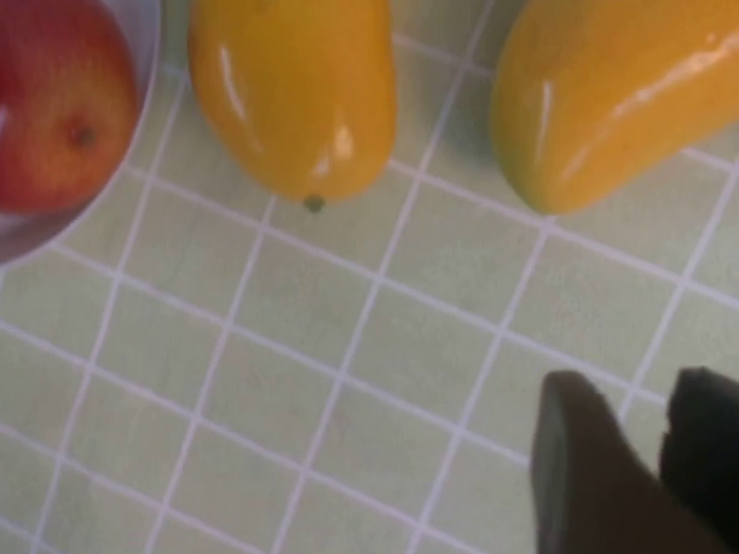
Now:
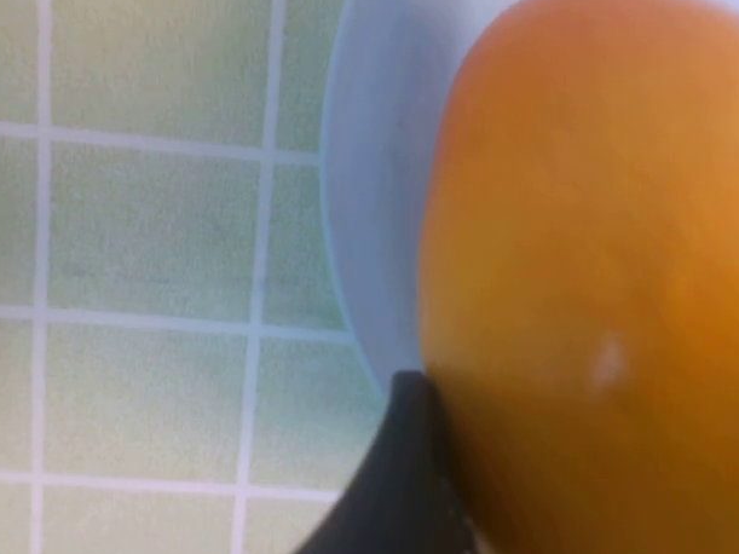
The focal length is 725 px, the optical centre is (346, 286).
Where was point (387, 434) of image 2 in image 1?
on the gripper
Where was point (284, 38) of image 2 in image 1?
out of view
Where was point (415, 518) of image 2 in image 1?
on the gripper
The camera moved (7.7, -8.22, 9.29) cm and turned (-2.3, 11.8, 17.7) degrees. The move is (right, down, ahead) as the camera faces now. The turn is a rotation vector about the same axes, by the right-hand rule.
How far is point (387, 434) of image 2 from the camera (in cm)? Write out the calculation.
Same point in image 1: it moves with the camera, so can't triangulate
Depth by eye ≈ 9.3 cm
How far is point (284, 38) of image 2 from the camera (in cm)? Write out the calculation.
Same point in image 1: out of view, so can't triangulate
Depth by eye ≈ 16.5 cm
